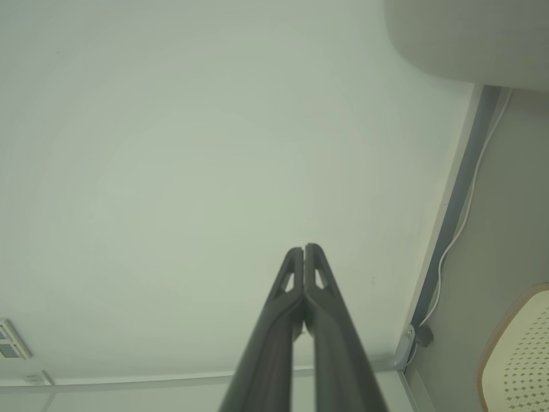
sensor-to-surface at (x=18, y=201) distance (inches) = 27.4
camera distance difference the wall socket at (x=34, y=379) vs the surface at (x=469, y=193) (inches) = 9.4
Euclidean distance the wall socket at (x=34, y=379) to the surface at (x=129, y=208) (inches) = 31.1
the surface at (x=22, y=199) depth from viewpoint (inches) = 27.4
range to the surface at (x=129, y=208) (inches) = 28.1
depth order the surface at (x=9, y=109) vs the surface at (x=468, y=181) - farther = surface at (x=468, y=181)
